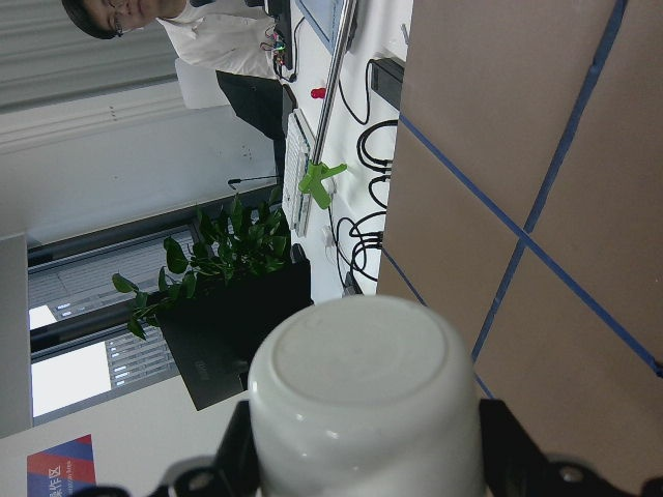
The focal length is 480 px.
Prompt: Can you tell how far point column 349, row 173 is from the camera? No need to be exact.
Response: About 101 cm.

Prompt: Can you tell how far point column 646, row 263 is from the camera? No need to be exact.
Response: About 35 cm.

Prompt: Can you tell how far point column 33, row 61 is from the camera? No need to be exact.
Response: About 297 cm.

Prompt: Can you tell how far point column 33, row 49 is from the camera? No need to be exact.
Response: About 293 cm.

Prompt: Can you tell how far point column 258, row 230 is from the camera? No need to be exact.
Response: About 296 cm.

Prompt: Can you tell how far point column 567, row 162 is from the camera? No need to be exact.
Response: About 39 cm.

